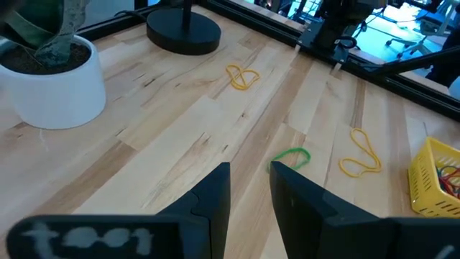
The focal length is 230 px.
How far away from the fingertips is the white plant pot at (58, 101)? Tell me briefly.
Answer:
Looks like 24.7 cm.
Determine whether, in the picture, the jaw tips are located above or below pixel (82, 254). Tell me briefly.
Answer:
The jaw tips appear above pixel (82, 254) in the picture.
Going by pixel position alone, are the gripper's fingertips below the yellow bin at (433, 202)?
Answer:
No.
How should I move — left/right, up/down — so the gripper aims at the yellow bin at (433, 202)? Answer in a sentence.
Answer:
Move the gripper 24.1 cm right and 12.5 cm down.
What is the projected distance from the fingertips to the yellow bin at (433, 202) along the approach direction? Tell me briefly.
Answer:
About 14.4 cm, forward only.
